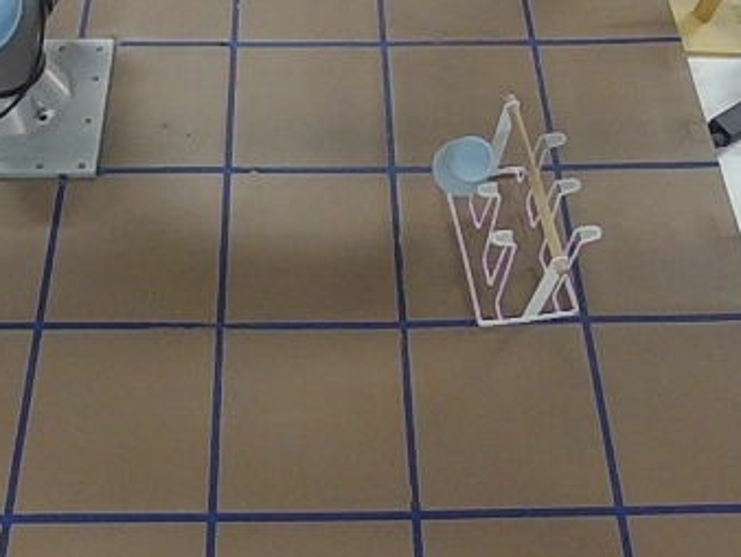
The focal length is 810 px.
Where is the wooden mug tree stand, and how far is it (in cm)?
(720, 12), 139.8 cm
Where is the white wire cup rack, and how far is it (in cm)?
(518, 255), 111.1 cm
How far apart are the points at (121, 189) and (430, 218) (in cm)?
44.4
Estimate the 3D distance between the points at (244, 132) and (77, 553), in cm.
60.7
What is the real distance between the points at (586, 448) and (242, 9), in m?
0.841
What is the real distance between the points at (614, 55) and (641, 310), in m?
0.435
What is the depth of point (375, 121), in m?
1.220
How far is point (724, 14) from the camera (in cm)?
140.1
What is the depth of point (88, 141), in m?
1.194
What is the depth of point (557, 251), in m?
0.911
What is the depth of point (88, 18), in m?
1.324
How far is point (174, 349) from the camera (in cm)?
104.5
